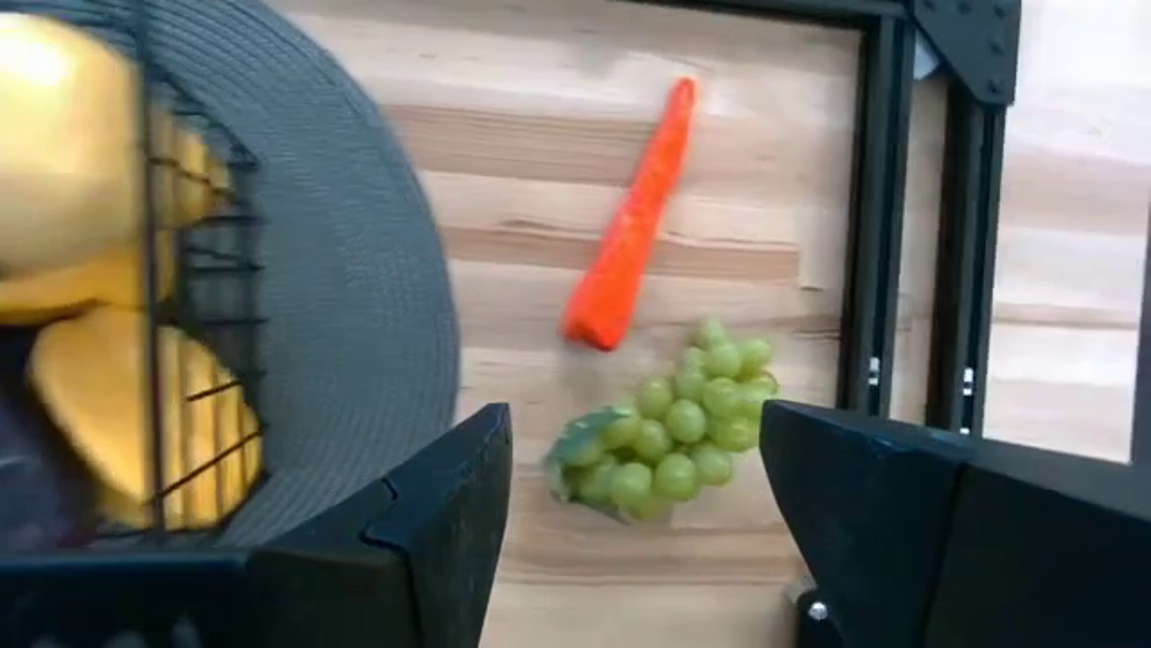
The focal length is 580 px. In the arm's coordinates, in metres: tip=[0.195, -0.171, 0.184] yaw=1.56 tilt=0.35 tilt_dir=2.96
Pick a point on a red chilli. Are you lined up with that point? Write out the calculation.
Red chilli: pixel (630, 215)
Where the gripper would land: (583, 356)
Gap right in the picture ≈ 0.022 m
Gap up in the picture ≈ 0.073 m
Picture right, in the arm's axes = (cos(yaw), sin(yaw)) = (cos(1.56), sin(1.56)) = (0.011, 1.000)
Picture up, in the arm's axes = (-sin(yaw), cos(yaw)) = (-1.000, 0.011)
Move = gap right · picture right + gap up · picture up = 0.022 · (0.011, 1.000) + 0.073 · (-1.000, 0.011) = (-0.073, 0.023) m
New position = tip + move = (0.195, -0.171) + (-0.073, 0.023) = (0.122, -0.148) m
Length of the move = √((-0.073)² + 0.023²) = 0.077 m
Lined up (within 0.02 m)? 0.077 ≥ 0.02, so no
